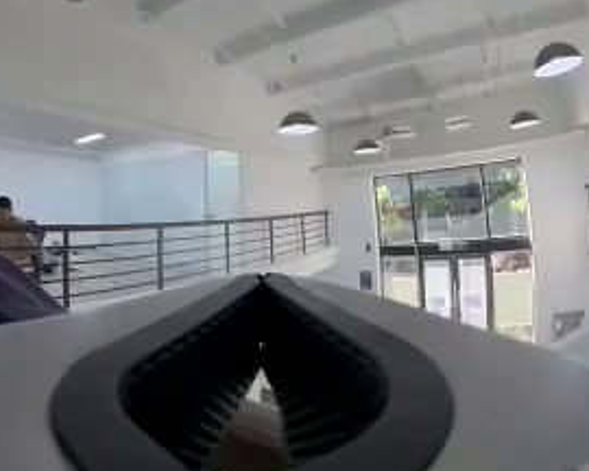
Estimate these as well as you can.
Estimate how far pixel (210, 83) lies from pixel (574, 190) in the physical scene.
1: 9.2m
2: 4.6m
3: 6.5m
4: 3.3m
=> 3
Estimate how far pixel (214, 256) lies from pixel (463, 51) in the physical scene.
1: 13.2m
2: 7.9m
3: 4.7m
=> 3
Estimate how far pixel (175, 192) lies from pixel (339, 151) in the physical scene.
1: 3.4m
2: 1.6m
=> 1
